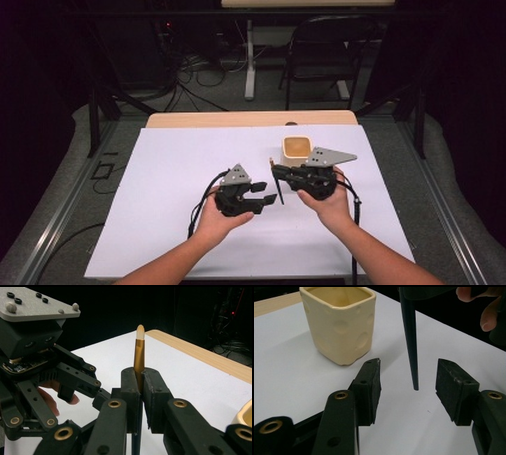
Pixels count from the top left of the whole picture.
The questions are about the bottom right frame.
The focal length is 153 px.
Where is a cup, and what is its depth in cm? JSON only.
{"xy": [339, 321], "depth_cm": 19.4}
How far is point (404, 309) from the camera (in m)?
0.088
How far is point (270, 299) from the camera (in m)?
0.388
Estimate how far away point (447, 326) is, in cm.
42.1
